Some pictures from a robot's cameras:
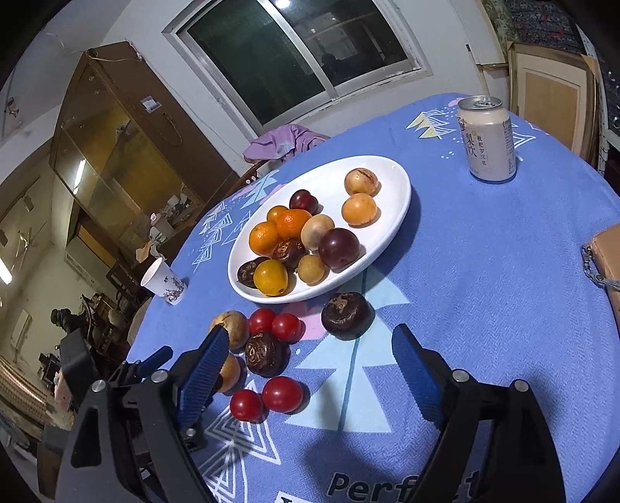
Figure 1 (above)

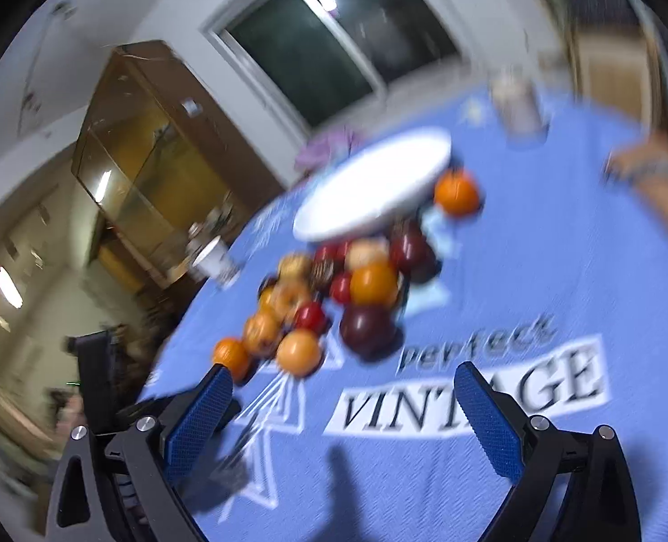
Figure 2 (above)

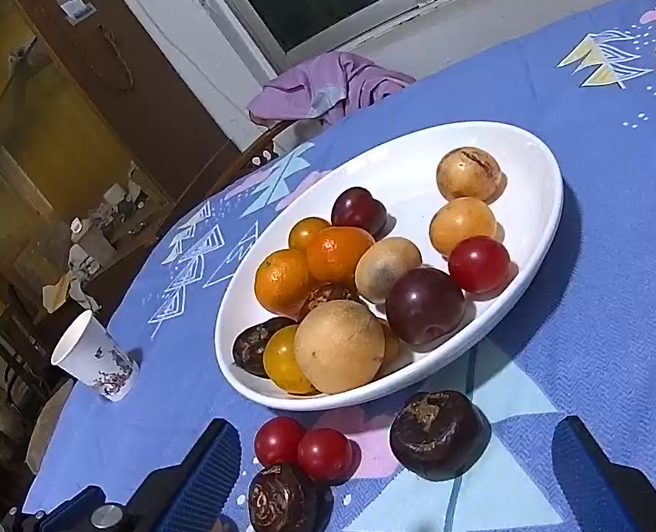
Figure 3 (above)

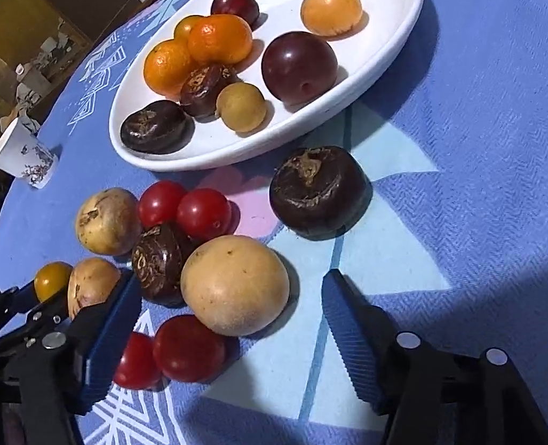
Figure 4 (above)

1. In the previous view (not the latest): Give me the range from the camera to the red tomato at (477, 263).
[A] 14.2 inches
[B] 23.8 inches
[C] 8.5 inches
C
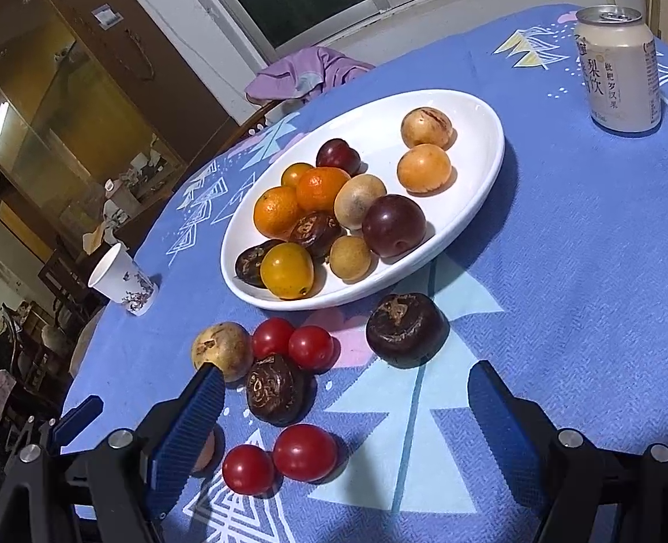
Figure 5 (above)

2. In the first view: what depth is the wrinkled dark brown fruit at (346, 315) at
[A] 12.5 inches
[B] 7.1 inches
B
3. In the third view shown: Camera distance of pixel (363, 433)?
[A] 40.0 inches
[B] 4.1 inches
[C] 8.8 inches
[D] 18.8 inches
C
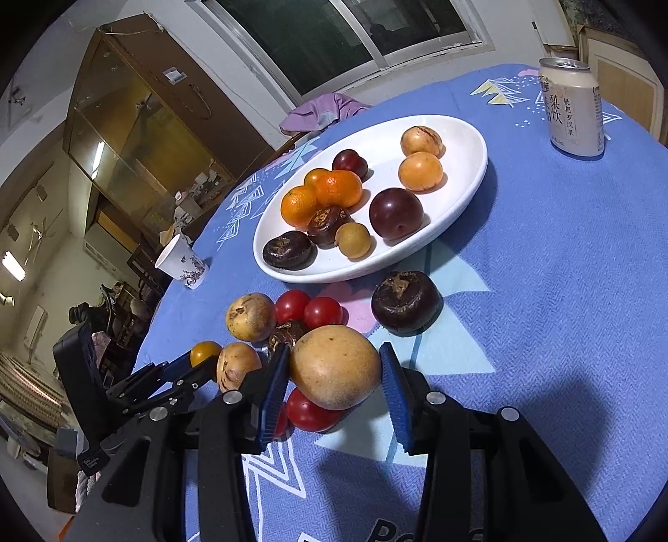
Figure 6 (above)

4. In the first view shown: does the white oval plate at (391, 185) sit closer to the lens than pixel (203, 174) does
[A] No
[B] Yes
B
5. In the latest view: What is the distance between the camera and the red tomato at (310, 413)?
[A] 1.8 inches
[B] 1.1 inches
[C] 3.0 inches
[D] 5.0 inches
D
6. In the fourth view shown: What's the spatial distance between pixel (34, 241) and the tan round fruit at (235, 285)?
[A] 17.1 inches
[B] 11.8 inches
B
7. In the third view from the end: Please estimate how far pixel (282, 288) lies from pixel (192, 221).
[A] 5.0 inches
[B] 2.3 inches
B
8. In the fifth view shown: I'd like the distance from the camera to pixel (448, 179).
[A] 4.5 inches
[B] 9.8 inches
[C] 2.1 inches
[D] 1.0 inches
B
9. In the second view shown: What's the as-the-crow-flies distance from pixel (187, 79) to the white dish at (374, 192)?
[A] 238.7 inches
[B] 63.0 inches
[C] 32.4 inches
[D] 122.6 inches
B
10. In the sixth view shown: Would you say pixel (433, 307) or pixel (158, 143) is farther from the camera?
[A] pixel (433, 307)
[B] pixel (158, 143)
B
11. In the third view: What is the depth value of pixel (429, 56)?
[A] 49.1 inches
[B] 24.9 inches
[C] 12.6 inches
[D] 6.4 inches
A
